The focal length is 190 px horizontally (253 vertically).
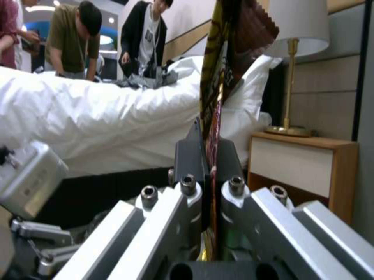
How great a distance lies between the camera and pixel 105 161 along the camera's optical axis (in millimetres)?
632

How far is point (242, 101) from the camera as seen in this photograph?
107.3 centimetres

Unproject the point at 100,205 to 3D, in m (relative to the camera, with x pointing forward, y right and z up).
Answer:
(0.668, -0.302, -0.171)

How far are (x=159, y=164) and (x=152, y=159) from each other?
1.56 inches

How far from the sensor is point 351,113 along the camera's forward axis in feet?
2.924

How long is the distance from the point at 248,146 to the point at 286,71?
425 millimetres

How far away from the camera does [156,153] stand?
2.413 feet

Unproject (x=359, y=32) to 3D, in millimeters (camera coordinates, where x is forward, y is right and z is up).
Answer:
(855, 788, 372)

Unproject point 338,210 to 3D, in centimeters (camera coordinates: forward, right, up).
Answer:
(77.5, 62.4, -21.2)

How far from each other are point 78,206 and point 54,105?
0.257 m

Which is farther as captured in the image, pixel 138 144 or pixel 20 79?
pixel 138 144

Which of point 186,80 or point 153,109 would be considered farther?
point 186,80

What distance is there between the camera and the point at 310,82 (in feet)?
3.378

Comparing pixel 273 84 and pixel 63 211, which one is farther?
pixel 273 84

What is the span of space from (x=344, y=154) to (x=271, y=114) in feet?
1.464

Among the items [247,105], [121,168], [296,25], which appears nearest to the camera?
[121,168]

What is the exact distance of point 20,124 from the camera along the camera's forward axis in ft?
1.622

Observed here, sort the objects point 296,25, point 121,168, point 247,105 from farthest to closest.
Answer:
1. point 247,105
2. point 296,25
3. point 121,168

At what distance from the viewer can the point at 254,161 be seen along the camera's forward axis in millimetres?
989

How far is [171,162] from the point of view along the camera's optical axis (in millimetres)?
787

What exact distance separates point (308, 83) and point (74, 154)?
1.139 meters

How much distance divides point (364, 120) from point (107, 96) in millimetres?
1092

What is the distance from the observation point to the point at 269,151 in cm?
91.6
